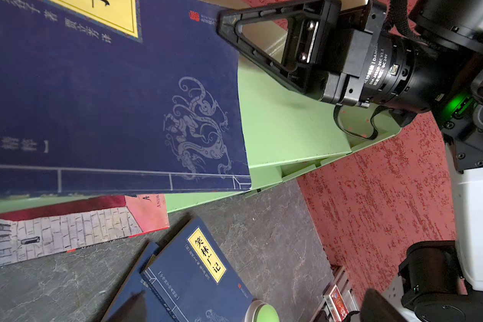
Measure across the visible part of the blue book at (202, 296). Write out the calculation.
Physical span ≈ 13.5 cm
Endpoints: (172, 318), (236, 272)
Apparent span = √((236 - 172)² + (318 - 272)²) = 79 px
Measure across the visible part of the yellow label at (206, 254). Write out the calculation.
Physical span ≈ 9.0 cm
Endpoints: (193, 233), (221, 277)
Apparent span = √((221 - 193)² + (277 - 233)²) = 52 px
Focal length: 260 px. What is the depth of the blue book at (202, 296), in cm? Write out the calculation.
Depth = focal length × physical span / apparent span = 260 × 13.5 / 79 = 44.4 cm
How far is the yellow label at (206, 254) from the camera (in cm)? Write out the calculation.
Depth = focal length × physical span / apparent span = 260 × 9.0 / 52 = 45.0 cm
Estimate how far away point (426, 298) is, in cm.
33.5
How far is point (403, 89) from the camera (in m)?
0.22
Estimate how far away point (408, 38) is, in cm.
22.1
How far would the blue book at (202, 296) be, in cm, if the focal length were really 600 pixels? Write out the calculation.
Depth = focal length × physical span / apparent span = 600 × 13.5 / 79 = 102.5 cm
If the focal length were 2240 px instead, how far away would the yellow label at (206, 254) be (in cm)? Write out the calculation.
Depth = focal length × physical span / apparent span = 2240 × 9.0 / 52 = 387.7 cm
